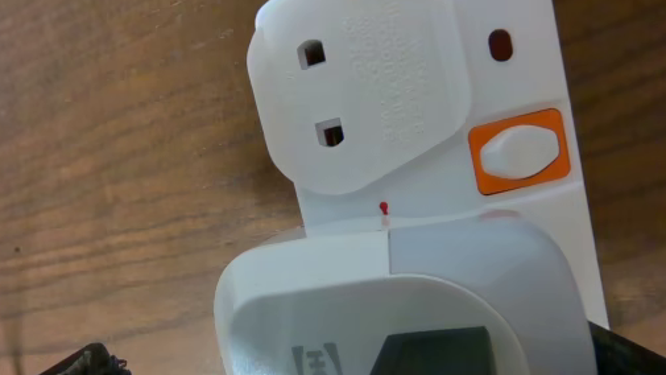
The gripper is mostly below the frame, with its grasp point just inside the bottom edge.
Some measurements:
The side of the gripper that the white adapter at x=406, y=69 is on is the right.
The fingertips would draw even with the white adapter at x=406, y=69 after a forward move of twenty-five millimetres.
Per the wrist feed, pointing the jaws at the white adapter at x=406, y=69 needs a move up.
